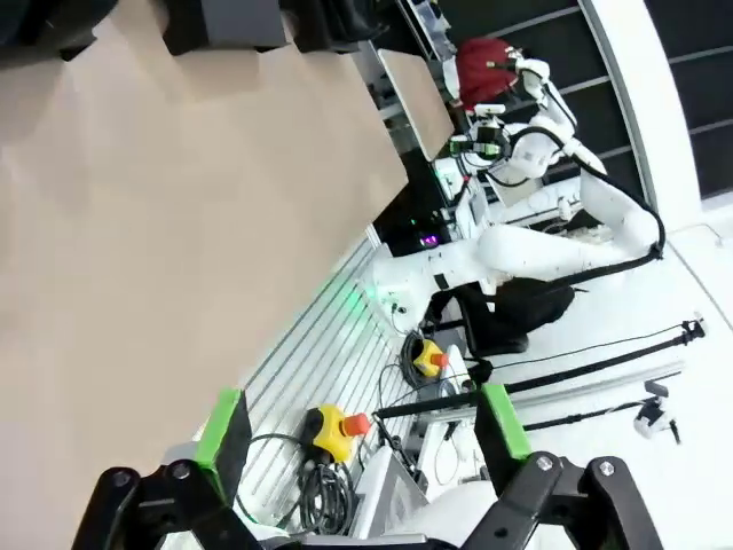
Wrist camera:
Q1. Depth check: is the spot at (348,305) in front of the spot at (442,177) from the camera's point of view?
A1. yes

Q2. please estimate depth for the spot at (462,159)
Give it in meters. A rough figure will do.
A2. 2.0

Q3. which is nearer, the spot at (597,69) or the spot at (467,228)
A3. spot at (467,228)

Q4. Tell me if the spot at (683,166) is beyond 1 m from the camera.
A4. yes

